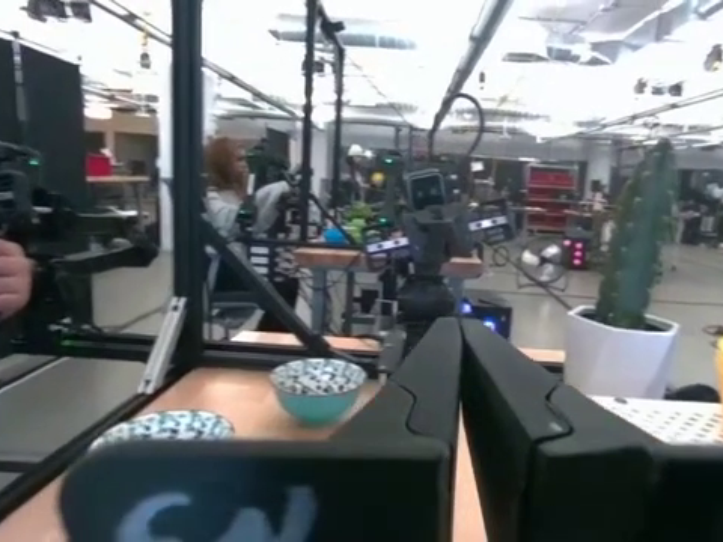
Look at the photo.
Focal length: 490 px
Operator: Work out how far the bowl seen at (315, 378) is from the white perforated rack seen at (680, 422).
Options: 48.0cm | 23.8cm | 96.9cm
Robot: 48.0cm
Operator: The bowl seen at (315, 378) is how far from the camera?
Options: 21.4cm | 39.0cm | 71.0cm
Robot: 71.0cm
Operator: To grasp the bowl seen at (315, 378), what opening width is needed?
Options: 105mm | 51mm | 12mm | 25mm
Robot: 105mm
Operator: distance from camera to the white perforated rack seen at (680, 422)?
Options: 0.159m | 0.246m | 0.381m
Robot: 0.381m
